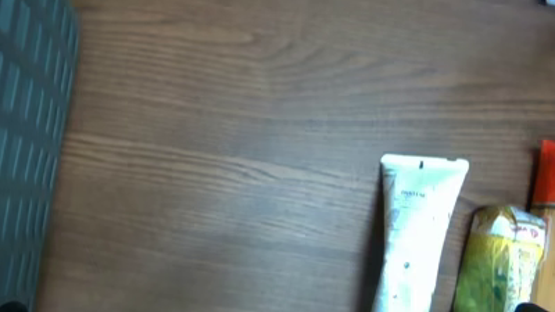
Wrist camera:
Q1. Estimate depth: the point at (254, 15).
A) 438 mm
B) 961 mm
A1. A

Q2. Please give distance of the point at (466, 283) from the point at (254, 15).
A) 320 mm
B) 673 mm
A2. A

Q3. Could you work out the distance between the point at (459, 56) and the point at (271, 266)?
A) 282 mm
B) 560 mm
A3. A

